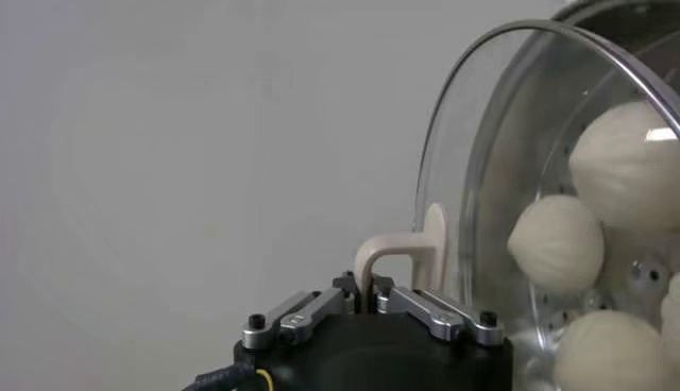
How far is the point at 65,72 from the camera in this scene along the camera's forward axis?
0.500 m

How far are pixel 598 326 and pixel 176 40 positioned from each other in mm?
564

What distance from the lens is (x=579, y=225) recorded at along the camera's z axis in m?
0.256

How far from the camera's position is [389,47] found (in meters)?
0.477

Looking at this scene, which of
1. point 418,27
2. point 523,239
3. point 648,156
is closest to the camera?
point 648,156

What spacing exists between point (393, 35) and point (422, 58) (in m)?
0.050

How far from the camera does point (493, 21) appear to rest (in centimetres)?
46.8

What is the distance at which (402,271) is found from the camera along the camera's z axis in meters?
0.518

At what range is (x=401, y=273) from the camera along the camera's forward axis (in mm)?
519

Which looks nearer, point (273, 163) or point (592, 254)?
point (592, 254)

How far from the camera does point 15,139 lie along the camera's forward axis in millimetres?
514

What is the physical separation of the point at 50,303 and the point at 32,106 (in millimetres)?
299

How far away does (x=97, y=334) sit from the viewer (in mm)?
546

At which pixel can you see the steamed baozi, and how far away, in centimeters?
(557,243), 26.1 centimeters

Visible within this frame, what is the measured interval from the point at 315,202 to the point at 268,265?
0.118m

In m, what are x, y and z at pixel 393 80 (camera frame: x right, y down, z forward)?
(0.074, -0.167, 0.483)

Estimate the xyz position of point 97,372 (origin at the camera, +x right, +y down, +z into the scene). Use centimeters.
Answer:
(-38.7, 27.2, 55.3)

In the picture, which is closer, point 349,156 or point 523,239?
point 523,239
